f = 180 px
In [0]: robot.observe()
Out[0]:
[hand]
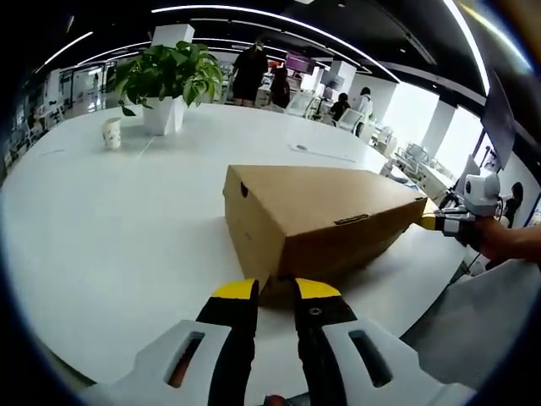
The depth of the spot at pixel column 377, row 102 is 15.2 feet.
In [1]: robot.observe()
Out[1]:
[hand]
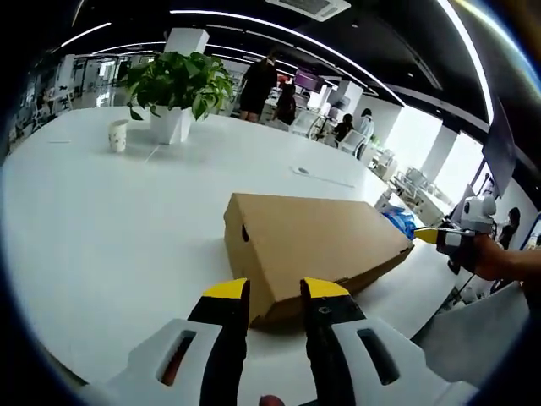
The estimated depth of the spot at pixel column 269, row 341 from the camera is 0.6 feet.
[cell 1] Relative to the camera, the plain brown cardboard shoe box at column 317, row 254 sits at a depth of 0.6 feet.
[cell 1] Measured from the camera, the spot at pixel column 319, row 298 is 0.3 feet away.
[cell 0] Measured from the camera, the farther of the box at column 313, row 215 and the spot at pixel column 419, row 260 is the spot at pixel column 419, row 260.
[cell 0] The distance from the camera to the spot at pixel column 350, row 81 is 17.2 feet.
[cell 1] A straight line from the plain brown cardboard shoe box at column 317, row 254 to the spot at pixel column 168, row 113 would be 1.7 feet long.
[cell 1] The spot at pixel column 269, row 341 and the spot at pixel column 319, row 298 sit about 0.5 feet from each other.
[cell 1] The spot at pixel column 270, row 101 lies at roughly 9.8 feet from the camera.
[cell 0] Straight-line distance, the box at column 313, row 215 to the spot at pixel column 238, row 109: 3.1 feet.
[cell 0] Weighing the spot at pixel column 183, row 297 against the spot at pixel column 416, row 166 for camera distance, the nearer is the spot at pixel column 183, row 297.
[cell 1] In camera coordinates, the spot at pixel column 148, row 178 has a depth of 1.0 feet.
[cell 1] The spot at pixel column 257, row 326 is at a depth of 0.6 feet.
